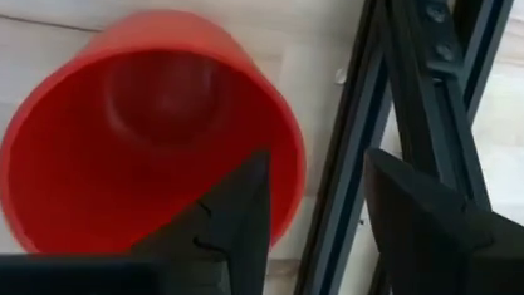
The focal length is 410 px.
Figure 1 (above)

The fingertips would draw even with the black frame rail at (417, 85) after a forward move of 56 millimetres.
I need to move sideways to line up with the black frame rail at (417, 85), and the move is 40 millimetres right.
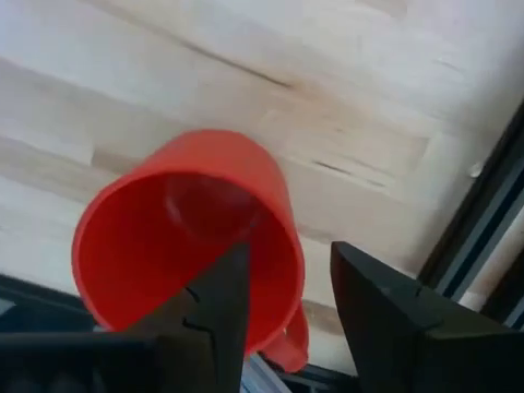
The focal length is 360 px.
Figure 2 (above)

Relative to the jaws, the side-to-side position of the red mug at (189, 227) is 56 millimetres left.
